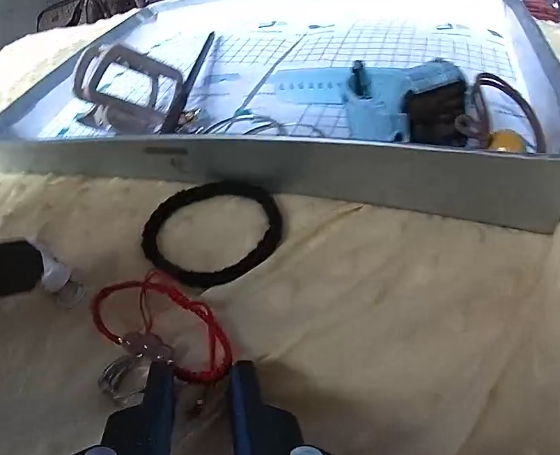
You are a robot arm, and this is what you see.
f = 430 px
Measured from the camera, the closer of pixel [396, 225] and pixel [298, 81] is pixel [396, 225].
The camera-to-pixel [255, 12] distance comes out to 36.3 centimeters.
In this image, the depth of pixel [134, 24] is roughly 38.4 centimeters.
